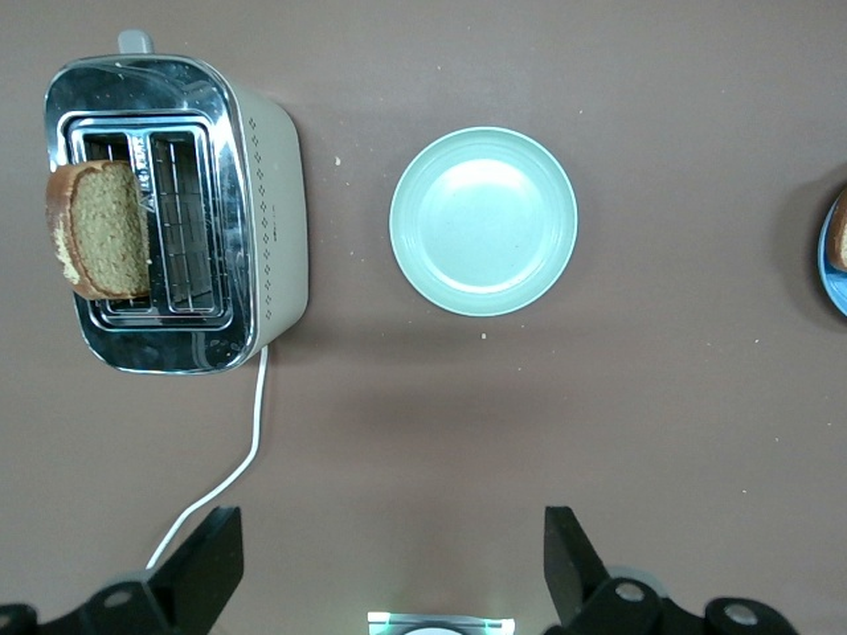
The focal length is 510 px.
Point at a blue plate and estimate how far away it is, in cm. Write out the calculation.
Position in the image: (483, 205)
Endpoints: (483, 127), (483, 315)
Size in the image = 315 - 127 = 188 px
True size ≈ 19.7 cm
Depth = focal length × true size / size in the image = 510 × 19.7 / 188 = 53.4 cm
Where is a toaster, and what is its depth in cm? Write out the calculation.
Position in the image: (209, 148)
Endpoints: (160, 55), (205, 372)
Size in the image = √((205 - 160)² + (372 - 55)²) = 320 px
True size ≈ 24.2 cm
Depth = focal length × true size / size in the image = 510 × 24.2 / 320 = 38.6 cm
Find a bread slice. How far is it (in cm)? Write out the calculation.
Position in the image: (95, 214)
Endpoints: (91, 162), (103, 298)
Size in the image = √((103 - 91)² + (298 - 162)²) = 137 px
True size ≈ 9.9 cm
Depth = focal length × true size / size in the image = 510 × 9.9 / 137 = 36.9 cm
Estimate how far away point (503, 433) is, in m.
0.619
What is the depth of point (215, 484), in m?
0.649
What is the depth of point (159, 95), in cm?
37.2
